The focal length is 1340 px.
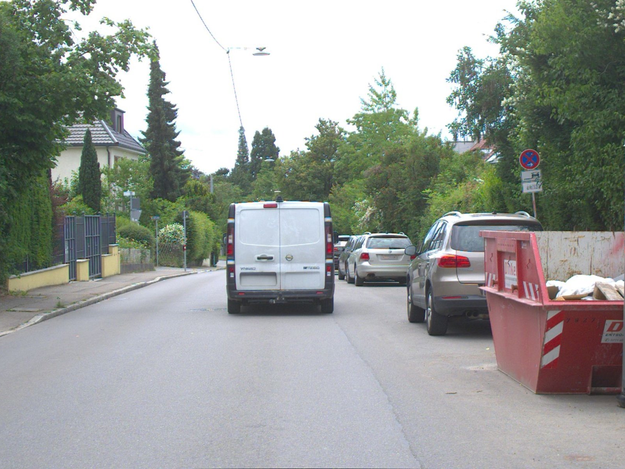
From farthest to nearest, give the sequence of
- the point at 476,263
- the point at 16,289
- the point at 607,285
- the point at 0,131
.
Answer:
the point at 16,289, the point at 0,131, the point at 476,263, the point at 607,285

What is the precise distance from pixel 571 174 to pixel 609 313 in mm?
14994

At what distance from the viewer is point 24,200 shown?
28703 mm

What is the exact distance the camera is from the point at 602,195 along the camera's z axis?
23810 millimetres

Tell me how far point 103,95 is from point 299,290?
7.38 meters

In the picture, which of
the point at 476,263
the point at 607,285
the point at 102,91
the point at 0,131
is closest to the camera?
the point at 607,285

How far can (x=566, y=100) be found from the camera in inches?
882

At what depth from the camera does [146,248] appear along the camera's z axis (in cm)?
5935

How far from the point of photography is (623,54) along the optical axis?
21.8 metres

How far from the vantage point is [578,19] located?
21349mm

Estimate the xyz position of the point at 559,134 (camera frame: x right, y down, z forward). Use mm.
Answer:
(4969, -2002, 26956)

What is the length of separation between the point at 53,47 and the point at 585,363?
19568 millimetres

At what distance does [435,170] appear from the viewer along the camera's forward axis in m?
56.9

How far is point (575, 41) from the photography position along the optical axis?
21.6 meters

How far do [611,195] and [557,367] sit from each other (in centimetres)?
1291

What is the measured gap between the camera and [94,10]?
27051mm

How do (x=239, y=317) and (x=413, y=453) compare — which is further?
(x=239, y=317)

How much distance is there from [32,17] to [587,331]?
718 inches

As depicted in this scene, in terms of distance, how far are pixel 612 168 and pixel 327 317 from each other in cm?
571

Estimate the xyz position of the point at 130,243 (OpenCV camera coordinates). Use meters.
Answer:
(-7.33, 0.35, 53.92)

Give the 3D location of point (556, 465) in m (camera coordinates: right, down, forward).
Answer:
(1.55, 1.45, 8.50)

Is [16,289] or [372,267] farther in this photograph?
[372,267]

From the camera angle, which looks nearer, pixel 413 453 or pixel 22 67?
pixel 413 453
